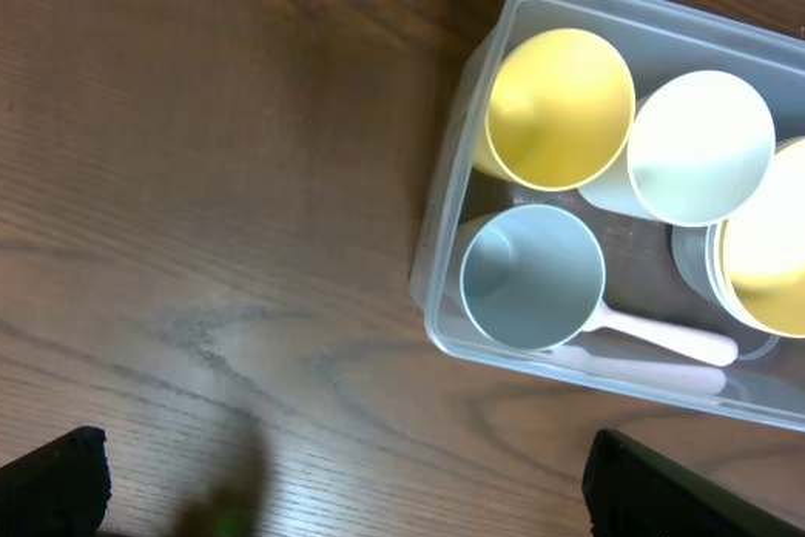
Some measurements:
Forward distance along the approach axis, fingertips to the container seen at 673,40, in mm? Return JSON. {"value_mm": 203}
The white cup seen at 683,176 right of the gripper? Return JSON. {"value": true}
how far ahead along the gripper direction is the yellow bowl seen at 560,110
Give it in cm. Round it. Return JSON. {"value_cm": 23}
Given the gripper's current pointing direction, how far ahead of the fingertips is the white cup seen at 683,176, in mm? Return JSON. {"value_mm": 194}
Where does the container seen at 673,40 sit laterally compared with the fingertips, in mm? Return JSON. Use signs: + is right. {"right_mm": 166}
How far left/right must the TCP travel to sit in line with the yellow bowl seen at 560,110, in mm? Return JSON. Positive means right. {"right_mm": 128}
